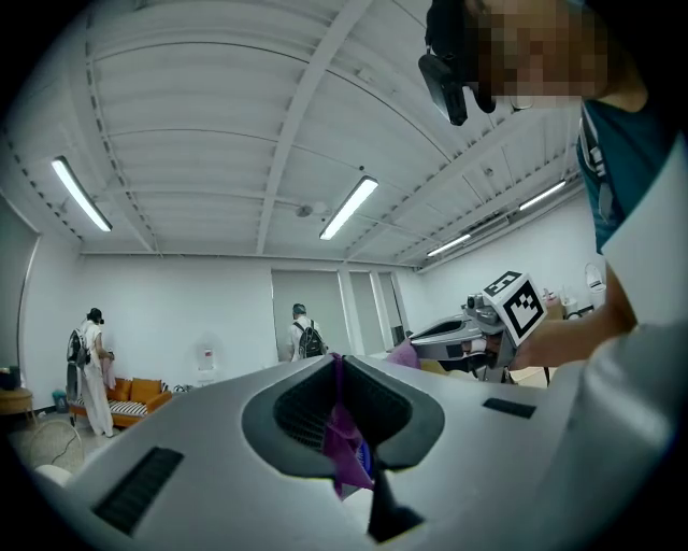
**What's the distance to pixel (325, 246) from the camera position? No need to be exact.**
3.48m

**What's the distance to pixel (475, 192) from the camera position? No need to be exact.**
2.27m

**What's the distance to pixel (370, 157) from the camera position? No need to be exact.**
1.57m

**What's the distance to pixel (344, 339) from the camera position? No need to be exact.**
3.53m

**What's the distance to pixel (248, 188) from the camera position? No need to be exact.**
1.64m

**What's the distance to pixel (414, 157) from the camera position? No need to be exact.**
1.61m

